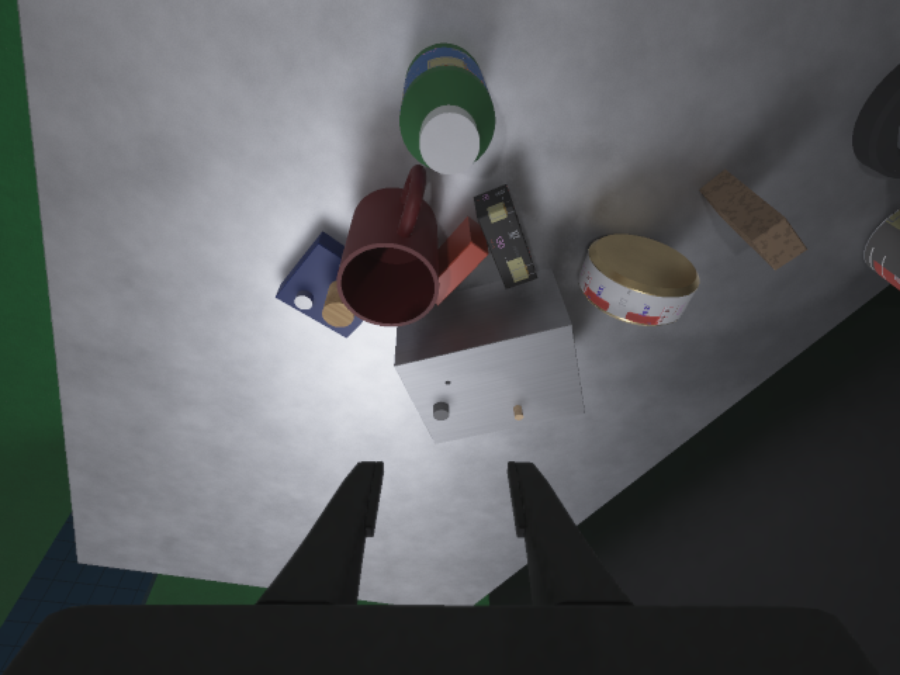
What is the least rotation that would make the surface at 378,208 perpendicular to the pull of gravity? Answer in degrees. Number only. 90
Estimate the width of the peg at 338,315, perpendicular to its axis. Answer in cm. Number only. 2.5
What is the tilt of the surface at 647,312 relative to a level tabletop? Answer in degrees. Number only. 7
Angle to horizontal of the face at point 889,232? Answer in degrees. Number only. 90
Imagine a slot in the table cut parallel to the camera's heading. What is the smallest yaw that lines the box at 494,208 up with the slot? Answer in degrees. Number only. 20
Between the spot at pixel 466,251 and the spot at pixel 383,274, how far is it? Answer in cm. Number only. 7.6
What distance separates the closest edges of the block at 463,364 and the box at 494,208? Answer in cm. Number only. 1.5
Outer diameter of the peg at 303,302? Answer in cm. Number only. 1.4
